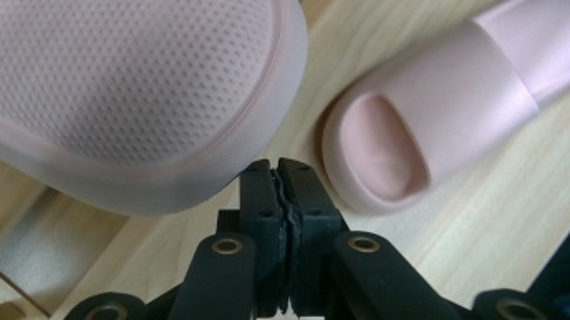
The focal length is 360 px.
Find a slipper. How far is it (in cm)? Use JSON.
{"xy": [428, 113], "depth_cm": 24.6}
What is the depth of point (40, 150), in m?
0.093
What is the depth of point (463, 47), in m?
0.246
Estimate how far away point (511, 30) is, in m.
0.282
